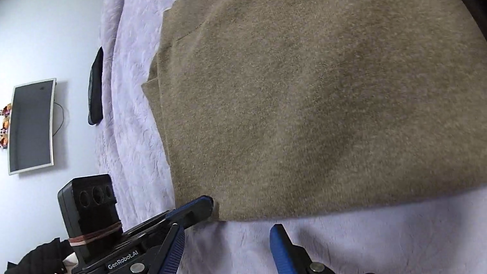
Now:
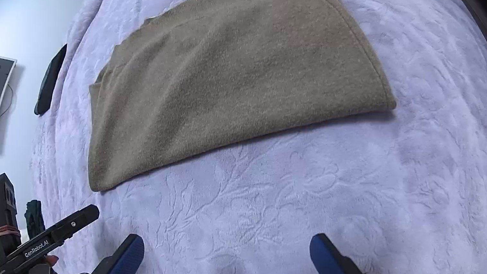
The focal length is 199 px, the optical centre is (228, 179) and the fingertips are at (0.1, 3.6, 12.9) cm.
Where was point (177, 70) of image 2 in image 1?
[308, 31]
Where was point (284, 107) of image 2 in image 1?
out of view
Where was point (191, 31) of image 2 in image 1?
out of view
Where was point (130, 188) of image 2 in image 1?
[246, 238]
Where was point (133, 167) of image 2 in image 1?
[252, 208]
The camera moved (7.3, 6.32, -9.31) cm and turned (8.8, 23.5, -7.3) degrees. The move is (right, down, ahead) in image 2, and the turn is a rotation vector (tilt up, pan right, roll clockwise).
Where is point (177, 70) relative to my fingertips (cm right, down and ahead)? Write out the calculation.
In image 1: (308, 31)
Lens distortion: too large to triangulate
Depth by eye: about 19.0 cm
Right of the camera: about -5.6 cm
Down from the camera: about -12.1 cm
From the fingertips = (right, down, depth) - fingertips = (-5.6, -12.1, 19.0) - (0.1, 3.6, 12.9) = (-5.7, -15.7, 6.1) cm
If I closed now, would that point be between the fingertips? no
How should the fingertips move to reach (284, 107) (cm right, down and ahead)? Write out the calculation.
In image 1: out of view, so can't triangulate
Depth by eye: about 14.8 cm
Right of the camera: about 4.6 cm
Down from the camera: about -5.8 cm
From the fingertips = (right, down, depth) - fingertips = (4.6, -5.8, 14.8) - (0.1, 3.6, 12.9) = (4.5, -9.4, 1.9) cm
If I closed now, would that point be between the fingertips? no
